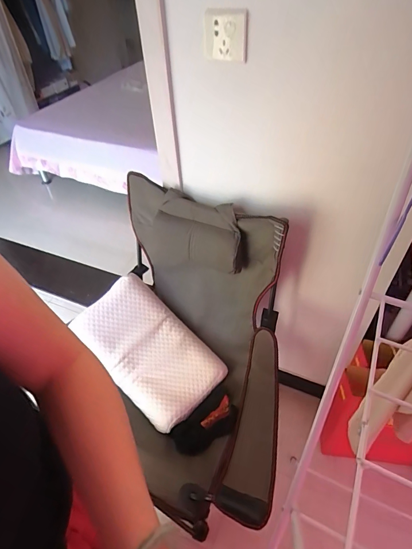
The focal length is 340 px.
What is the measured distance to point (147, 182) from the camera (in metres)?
0.96

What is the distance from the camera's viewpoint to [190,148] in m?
1.24

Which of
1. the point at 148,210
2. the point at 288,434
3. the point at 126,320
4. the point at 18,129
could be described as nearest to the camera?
the point at 148,210

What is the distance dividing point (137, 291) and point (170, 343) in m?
0.20

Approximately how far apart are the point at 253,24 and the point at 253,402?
0.92 metres

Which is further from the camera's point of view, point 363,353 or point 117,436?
point 363,353

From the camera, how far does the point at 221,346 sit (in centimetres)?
119.2

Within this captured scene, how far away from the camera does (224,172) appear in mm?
1167

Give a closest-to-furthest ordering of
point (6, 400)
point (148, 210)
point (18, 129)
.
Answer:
point (6, 400)
point (148, 210)
point (18, 129)

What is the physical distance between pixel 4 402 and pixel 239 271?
2.154ft

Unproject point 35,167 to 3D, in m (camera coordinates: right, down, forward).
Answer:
(-1.165, -0.737, 2.336)

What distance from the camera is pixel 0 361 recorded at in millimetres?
256

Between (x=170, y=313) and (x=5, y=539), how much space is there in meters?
0.83

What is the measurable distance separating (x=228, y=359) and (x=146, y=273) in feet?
1.37

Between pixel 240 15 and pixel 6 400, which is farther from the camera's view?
pixel 240 15

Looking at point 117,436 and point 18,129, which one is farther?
point 18,129

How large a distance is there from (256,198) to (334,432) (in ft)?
2.64

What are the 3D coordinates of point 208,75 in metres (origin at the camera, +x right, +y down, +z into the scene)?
(0.005, -0.484, 0.831)

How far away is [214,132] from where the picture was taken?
1090 mm

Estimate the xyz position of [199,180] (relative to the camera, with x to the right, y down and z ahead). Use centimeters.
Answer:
(-2.5, -36.1, 130.6)

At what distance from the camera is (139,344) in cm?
111.8

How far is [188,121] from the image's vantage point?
114.2 cm

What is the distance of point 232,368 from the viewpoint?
3.857ft
